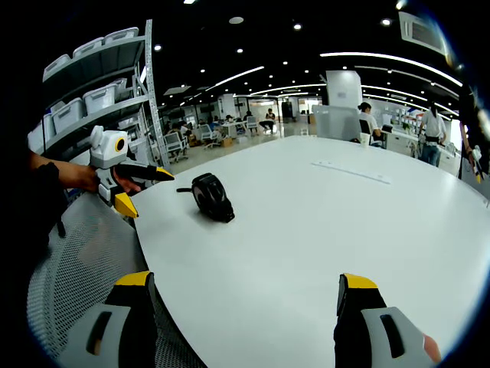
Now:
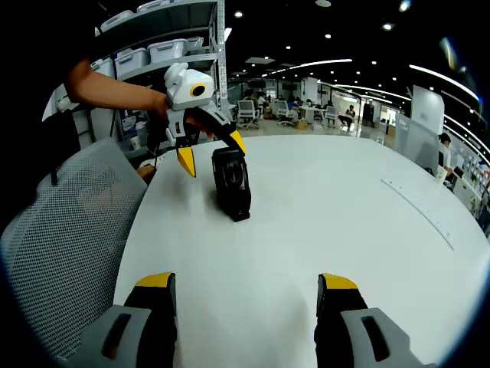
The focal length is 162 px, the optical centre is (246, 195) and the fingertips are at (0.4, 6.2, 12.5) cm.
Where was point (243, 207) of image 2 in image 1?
[228, 211]
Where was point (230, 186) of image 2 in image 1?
[216, 199]
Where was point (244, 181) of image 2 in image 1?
[223, 193]
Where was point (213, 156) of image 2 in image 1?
[195, 183]
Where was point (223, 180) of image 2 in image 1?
[210, 196]
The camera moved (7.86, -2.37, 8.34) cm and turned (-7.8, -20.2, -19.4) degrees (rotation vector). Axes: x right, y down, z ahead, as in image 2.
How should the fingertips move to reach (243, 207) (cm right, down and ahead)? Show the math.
Same point in image 1: (228, 211)
Lens distortion: small
Corrected for the turn = (228, 211) rotated by (7.8, 20.2, 19.4) degrees = (284, 192)
Disparity in x = 284 - 243 = 41 px
Pixels from centre = 284 - 246 = 38 px
Depth = (focal length * move right - pixels from centre * move ahead) / disparity = (162 * 7.86 - 38 * 8.34) / 41 = (1273.32 - 316.92) / 41 = 956.4 / 41 = 23.3 cm
Right of the camera = (x - centre x) * depth / focal length = (243 - 246) * 23.3 / 162 = -0.4 cm
Down from the camera = (y - centre y) * depth / focal length = (207 - 195) * 23.3 / 162 = 1.7 cm
From the fingertips = (right, down, depth) - fingertips = (-0.4, 1.7, 23.3) - (0.4, 6.2, 12.5) = (-0.8, -4.5, 10.8) cm
Between the fingers? no
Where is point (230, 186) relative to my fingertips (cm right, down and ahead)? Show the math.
Same point in image 1: (216, 199)
Lens distortion: small
Corrected for the turn = (216, 199) rotated by (7.8, 20.2, 19.4) degrees = (277, 177)
Disparity in x = 277 - 230 = 47 px
Pixels from centre = 277 - 246 = 31 px
Depth = (focal length * move right - pixels from centre * move ahead) / disparity = (162 * 7.86 - 31 * 8.34) / 47 = (1273.32 - 258.54) / 47 = 1014.78 / 47 = 21.6 cm
Right of the camera = (x - centre x) * depth / focal length = (230 - 246) * 21.6 / 162 = -2.1 cm
Down from the camera = (y - centre y) * depth / focal length = (186 - 195) * 21.6 / 162 = -1.2 cm
From the fingertips = (right, down, depth) - fingertips = (-2.1, -1.2, 21.6) - (0.4, 6.2, 12.5) = (-2.5, -7.4, 9.1) cm
Between the fingers? no
